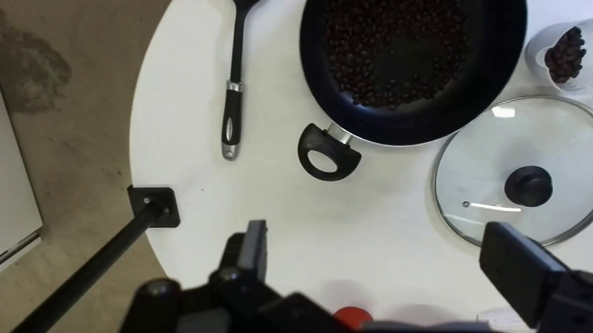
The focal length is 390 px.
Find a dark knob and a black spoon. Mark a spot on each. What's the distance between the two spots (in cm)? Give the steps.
Dark knob: pixel (528, 189), depth ≈ 55.1 cm
Black spoon: pixel (234, 113), depth ≈ 60.6 cm
Offset in the image plane ≈ 43.4 cm
Depth offset = 60.6 - 55.1 = 5.5 cm
Distance = √(offset in the image plane² + depth offset²) = √(43.4² + 5.5²) = 43.7 cm
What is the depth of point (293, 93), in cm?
60.0
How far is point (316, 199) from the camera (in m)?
0.663
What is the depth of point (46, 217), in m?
1.811
